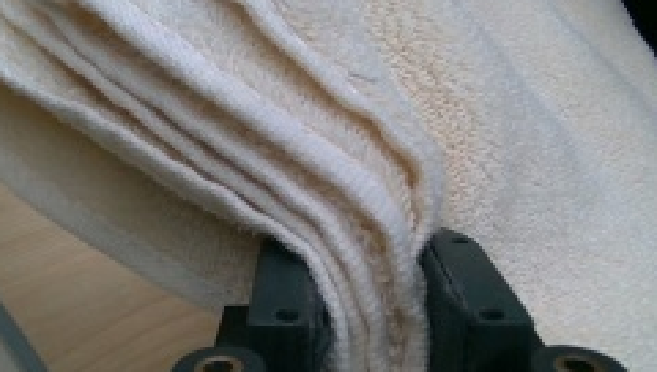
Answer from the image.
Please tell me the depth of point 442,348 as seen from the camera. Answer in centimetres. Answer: 8.4 centimeters
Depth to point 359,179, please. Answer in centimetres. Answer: 9.0 centimeters
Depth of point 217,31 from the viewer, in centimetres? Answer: 9.3 centimeters
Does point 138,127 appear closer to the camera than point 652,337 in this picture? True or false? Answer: True
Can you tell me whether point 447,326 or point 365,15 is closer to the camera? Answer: Point 447,326
